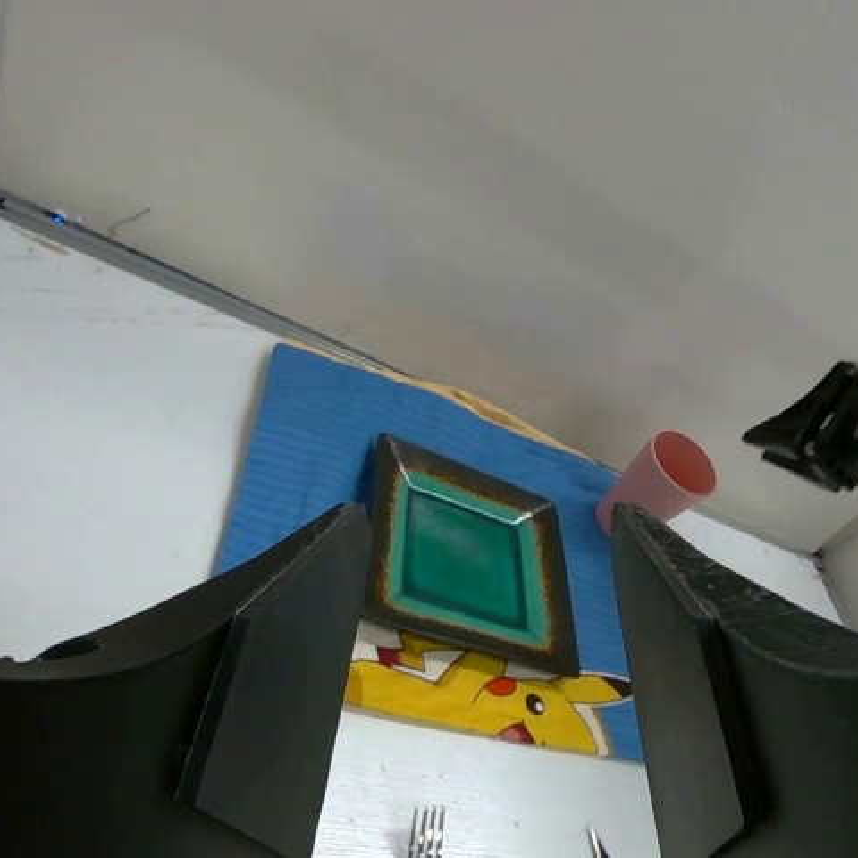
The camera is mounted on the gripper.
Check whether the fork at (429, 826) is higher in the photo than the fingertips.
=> No.
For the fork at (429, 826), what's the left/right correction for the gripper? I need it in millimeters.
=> The left-right offset of the fork at (429, 826) with respect to the end effector is 48 mm to the left.
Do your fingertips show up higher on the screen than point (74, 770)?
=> Yes.
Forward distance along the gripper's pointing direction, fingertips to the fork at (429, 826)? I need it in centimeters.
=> The approach depth from the fingertips to the fork at (429, 826) is about 0.8 cm.
